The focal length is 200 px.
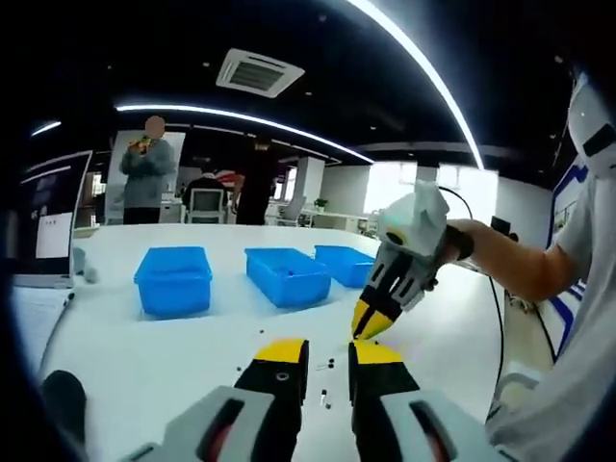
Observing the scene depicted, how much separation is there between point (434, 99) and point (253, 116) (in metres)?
3.128

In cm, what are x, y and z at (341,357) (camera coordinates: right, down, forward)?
(2.2, 12.7, 21.6)

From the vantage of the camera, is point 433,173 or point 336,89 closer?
point 336,89

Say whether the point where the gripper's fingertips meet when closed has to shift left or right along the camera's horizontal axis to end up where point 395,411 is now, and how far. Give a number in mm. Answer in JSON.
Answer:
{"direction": "right", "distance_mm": 25}

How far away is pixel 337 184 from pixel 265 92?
11.379 ft

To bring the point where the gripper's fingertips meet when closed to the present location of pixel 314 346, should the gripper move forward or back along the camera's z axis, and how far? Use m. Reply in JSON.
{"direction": "forward", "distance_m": 0.106}

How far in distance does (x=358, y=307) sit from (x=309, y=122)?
4.111m

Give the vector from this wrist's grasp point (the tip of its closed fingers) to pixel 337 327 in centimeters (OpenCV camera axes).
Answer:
(2.4, 6.3, 15.7)

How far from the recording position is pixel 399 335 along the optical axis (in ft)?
0.898

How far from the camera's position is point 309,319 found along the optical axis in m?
0.293

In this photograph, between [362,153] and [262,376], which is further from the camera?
[362,153]

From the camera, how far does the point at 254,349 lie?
0.203 meters

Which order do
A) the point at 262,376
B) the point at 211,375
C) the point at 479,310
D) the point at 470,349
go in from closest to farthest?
the point at 262,376 < the point at 211,375 < the point at 470,349 < the point at 479,310

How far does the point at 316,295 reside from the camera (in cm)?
34.8

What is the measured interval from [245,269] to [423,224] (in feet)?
1.254

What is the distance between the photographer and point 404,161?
4.606m

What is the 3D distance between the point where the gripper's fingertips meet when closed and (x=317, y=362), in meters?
0.110

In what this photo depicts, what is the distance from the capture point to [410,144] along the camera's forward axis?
12.039 feet

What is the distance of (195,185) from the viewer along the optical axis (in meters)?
2.110

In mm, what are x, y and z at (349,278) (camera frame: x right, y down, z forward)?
(59, 62, 434)

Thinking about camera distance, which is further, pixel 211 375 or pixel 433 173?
pixel 433 173

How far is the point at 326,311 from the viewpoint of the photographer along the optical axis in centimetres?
32.4

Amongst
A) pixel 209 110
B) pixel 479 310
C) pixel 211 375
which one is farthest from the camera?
pixel 209 110

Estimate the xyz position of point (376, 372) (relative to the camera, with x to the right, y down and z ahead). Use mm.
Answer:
(23, 51, 72)

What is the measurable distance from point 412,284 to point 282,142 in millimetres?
5420

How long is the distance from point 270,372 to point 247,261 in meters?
0.361

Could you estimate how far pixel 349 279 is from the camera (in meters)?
0.435
